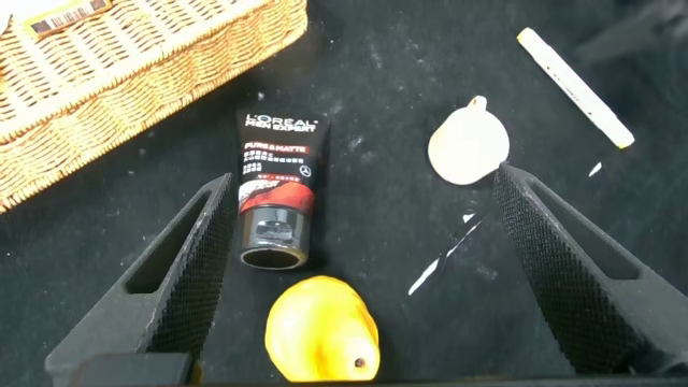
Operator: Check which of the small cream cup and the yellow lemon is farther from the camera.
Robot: The small cream cup
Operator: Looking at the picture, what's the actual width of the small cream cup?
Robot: 6.4 cm
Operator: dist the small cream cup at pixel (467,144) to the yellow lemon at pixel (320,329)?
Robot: 18.0 cm
